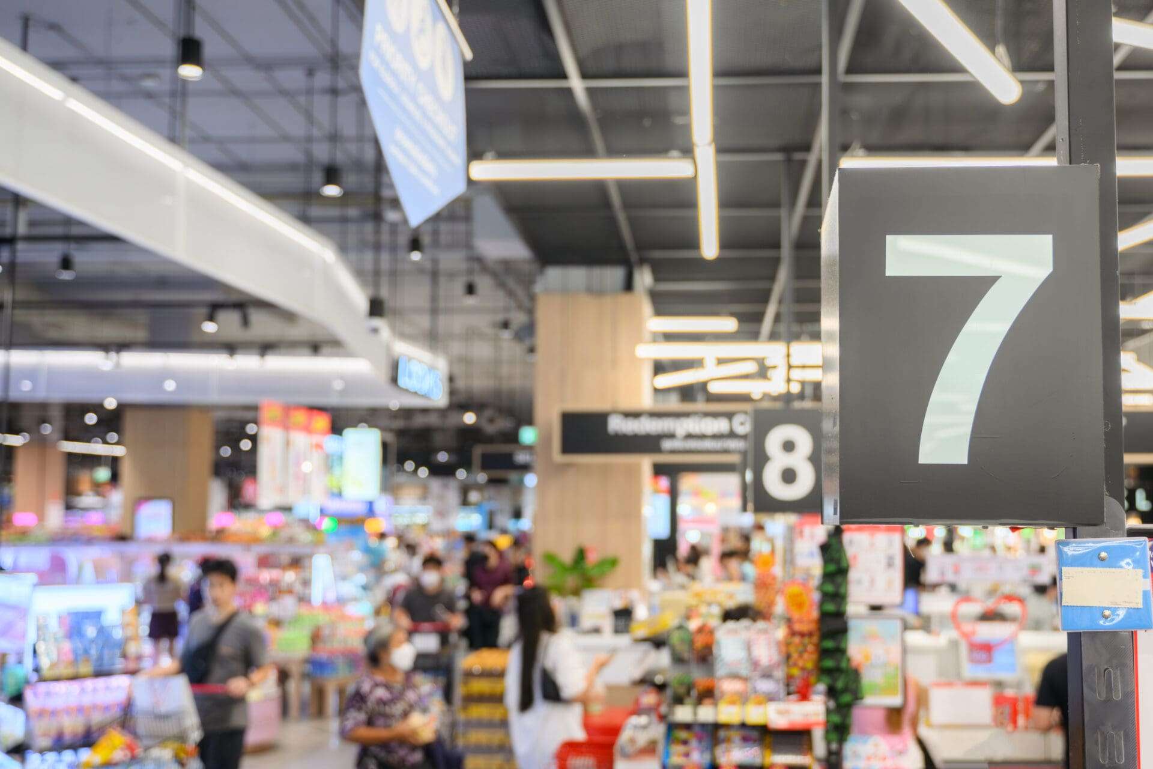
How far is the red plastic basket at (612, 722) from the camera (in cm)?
799.2
